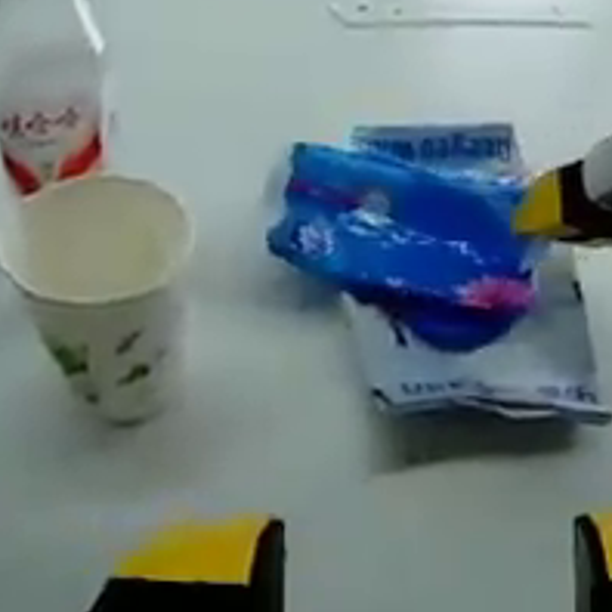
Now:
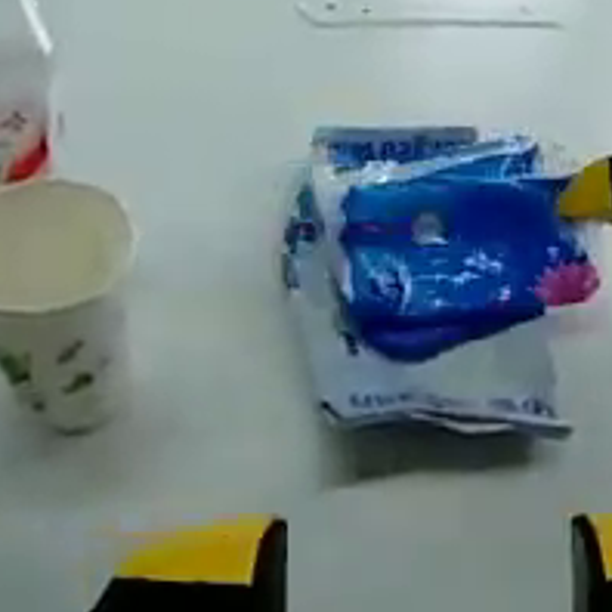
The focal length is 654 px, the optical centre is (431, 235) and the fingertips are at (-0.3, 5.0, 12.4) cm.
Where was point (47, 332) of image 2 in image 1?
[107, 322]
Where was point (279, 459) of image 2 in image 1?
[331, 446]
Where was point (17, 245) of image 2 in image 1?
[70, 241]
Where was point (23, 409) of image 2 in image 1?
[77, 401]
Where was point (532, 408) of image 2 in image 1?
[576, 395]
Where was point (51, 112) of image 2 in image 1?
[103, 110]
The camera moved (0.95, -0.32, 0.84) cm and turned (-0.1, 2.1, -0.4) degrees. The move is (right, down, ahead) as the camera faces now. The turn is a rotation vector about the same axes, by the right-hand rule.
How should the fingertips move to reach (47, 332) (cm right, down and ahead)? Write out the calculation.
In image 1: (107, 322)
Lens distortion: too large to triangulate
Estimated depth ≈ 17.8 cm
Right of the camera ≈ -12.0 cm
Down from the camera ≈ 3.0 cm
From the fingertips = (right, down, depth) − fingertips = (-12.0, 3.0, 17.8) − (-0.3, 5.0, 12.4) = (-11.7, -2.0, 5.4) cm
Between the fingers? no
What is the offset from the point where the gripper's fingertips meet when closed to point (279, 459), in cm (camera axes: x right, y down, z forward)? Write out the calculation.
In image 1: (331, 446)
Lens distortion: too large to triangulate
Estimated depth ≈ 23.7 cm
Right of the camera ≈ -5.9 cm
Down from the camera ≈ 8.6 cm
From the fingertips = (right, down, depth) − fingertips = (-5.9, 8.6, 23.7) − (-0.3, 5.0, 12.4) = (-5.6, 3.6, 11.3) cm
Between the fingers? no
